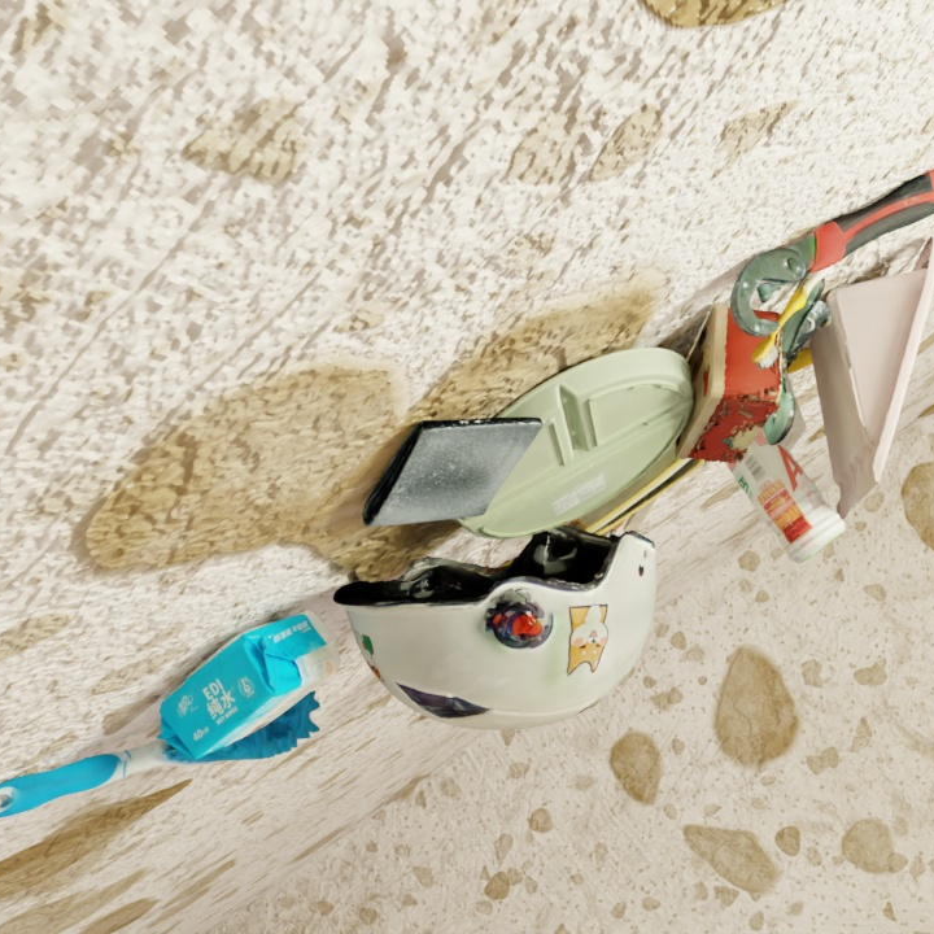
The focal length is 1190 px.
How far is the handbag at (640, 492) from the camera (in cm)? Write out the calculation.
Edge pixels: (587, 531), (698, 460)
Actual size parallel to the image plane ≈ 13.9 cm
Size in pixels = √((698 − 587)² + (531 − 460)²) = 132 px
Depth = focal length × actual size / size in pixels = 1190 × 13.9 / 132 = 125.3 cm
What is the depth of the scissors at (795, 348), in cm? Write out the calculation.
Edge pixels: (821, 277), (768, 443)
Actual size parallel to the image plane ≈ 15.5 cm
Size in pixels = √((821 − 768)² + (443 − 277)²) = 174 px
Depth = focal length × actual size / size in pixels = 1190 × 15.5 / 174 = 106.0 cm
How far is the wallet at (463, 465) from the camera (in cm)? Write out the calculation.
Edge pixels: (364, 522), (541, 422)
Actual size parallel to the image plane ≈ 14.3 cm
Size in pixels = √((541 − 364)² + (522 − 422)²) = 203 px
Depth = focal length × actual size / size in pixels = 1190 × 14.3 / 203 = 83.8 cm
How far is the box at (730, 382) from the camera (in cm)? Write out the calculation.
Edge pixels: (726, 304), (699, 459)
Actual size parallel to the image plane ≈ 13.5 cm
Size in pixels = √((726 − 699)² + (459 − 304)²) = 157 px
Depth = focal length × actual size / size in pixels = 1190 × 13.5 / 157 = 102.3 cm
